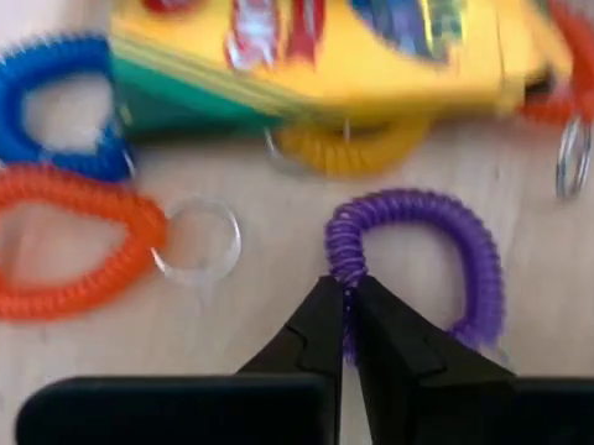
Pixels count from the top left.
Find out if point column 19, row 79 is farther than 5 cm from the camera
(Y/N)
Y

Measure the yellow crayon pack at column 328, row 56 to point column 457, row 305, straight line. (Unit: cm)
7.6 cm

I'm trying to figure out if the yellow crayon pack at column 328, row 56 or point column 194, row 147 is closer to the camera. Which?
The yellow crayon pack at column 328, row 56

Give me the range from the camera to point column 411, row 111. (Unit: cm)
10.0 cm

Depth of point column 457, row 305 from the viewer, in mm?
112 mm

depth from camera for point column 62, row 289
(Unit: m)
0.110 m

